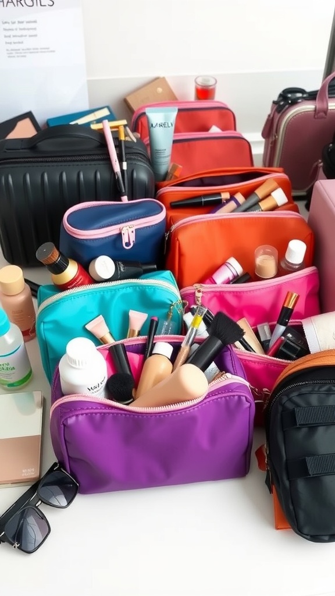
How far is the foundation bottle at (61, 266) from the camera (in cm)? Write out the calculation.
Edge pixels: (42, 244), (89, 284)
True size across the line of sight ≈ 7.4 cm
Size in the image = √((89 − 42)² + (284 − 244)²) = 62 px
Focal length ≈ 520 px
Distance from the camera = focal length × true size ÷ size in the image = 520 × 7.4 ÷ 62 = 62.1 cm
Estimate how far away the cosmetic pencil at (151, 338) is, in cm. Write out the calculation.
Edge pixels: (154, 316), (147, 358)
True size across the line of sight ≈ 4.9 cm
Size in the image = √((154 − 147)² + (358 − 316)²) = 43 px
Distance from the camera = focal length × true size ÷ size in the image = 520 × 4.9 ÷ 43 = 59.3 cm
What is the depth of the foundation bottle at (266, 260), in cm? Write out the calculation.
Edge pixels: (266, 245), (266, 279)
True size across the line of sight ≈ 4.6 cm
Size in the image = 279 − 245 = 34 px
Distance from the camera = focal length × true size ÷ size in the image = 520 × 4.6 ÷ 34 = 70.4 cm
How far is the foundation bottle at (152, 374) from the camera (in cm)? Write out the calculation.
Edge pixels: (157, 341), (141, 395)
True size across the line of sight ≈ 6.0 cm
Size in the image = √((157 − 141)² + (395 − 341)²) = 56 px
Distance from the camera = focal length × true size ÷ size in the image = 520 × 6.0 ÷ 56 = 55.7 cm
